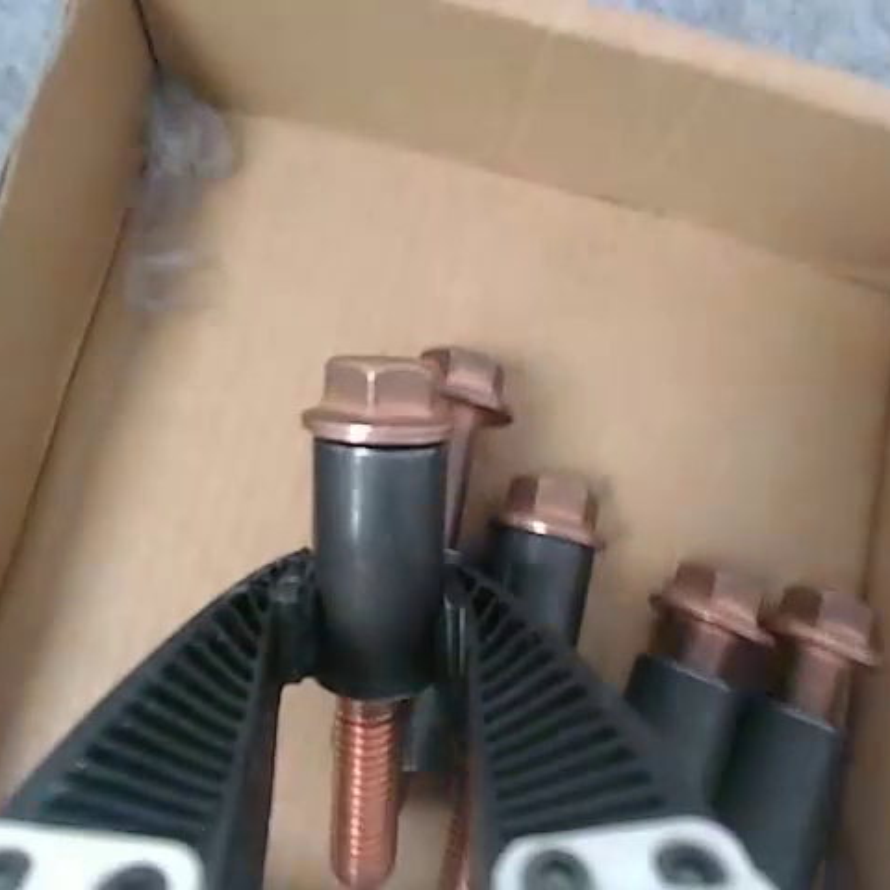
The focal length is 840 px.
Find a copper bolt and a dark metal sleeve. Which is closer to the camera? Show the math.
Copper bolt: at (827, 625), depth ~ 15.9 cm
Dark metal sleeve: at (379, 495), depth ~ 11.4 cm
Comparison: 11.4 < 15.9
Closer: dark metal sleeve
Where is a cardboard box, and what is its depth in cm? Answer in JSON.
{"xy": [725, 254], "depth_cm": 19.1}
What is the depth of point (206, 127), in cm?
18.9
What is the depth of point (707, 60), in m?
0.145
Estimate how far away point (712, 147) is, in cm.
16.4
